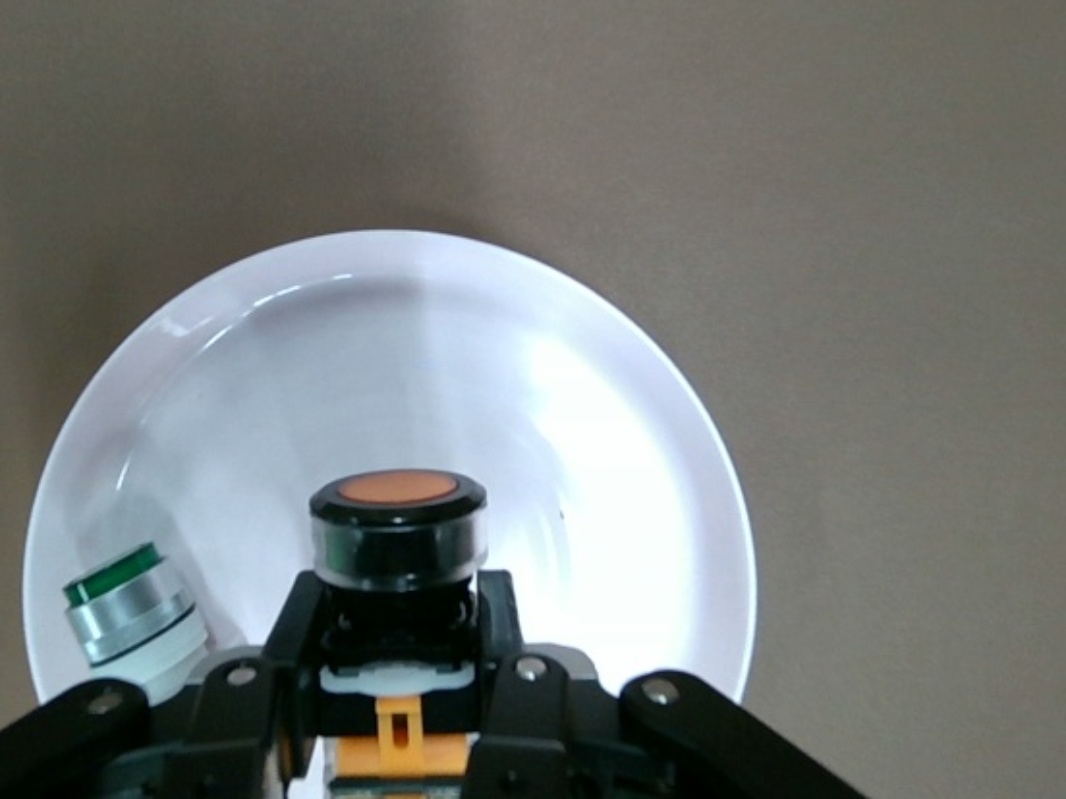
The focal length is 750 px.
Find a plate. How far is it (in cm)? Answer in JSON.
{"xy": [335, 356], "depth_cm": 20.1}
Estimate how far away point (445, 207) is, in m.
0.205
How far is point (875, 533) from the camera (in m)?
0.207
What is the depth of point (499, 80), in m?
0.204
